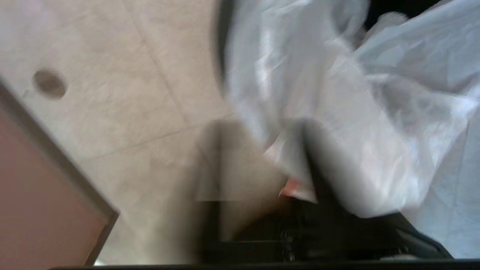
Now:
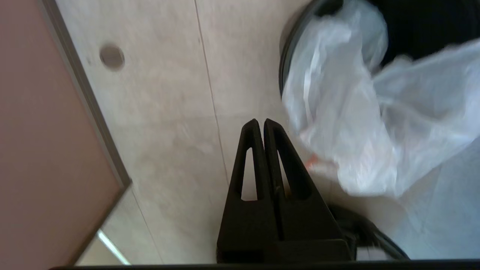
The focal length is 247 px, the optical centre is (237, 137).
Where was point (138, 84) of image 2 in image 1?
[90, 108]
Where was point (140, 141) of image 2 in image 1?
[114, 170]
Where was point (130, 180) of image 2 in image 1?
[116, 212]
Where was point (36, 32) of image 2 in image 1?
out of view
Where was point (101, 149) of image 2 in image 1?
[69, 189]
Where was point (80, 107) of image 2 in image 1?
[27, 150]
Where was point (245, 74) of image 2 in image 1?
[208, 70]
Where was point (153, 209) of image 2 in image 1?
[151, 235]
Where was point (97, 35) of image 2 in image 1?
[23, 62]
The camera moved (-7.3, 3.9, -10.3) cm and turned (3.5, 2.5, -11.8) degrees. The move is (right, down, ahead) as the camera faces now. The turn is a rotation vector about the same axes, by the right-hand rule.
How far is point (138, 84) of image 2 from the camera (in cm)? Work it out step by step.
Match in image 1: (90, 108)
Lens distortion: small
Corrected for the turn = (90, 108) rotated by (-3.5, -2.5, 11.8) degrees = (84, 92)
Shift in x = 84 - 138 = -54 px
Pixels from centre = 84 - 237 = -153 px
Depth = (focal length * move right - pixels from centre * move ahead) / shift = (247 * (-7.3) - (-153) * (-10.3)) / (-54) = (-1803.1 - 1575.9) / (-54) = -3379 / (-54) = 62.6 cm
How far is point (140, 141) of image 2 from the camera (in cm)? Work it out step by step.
Match in image 1: (114, 170)
Lens distortion: small
Corrected for the turn = (114, 170) rotated by (-3.5, -2.5, 11.8) degrees = (93, 158)
Shift in x = 93 - 140 = -47 px
Pixels from centre = 93 - 237 = -144 px
Depth = (focal length * move right - pixels from centre * move ahead) / shift = (247 * (-7.3) - (-144) * (-10.3)) / (-47) = (-1803.1 - 1483.2) / (-47) = -3286.3 / (-47) = 69.9 cm
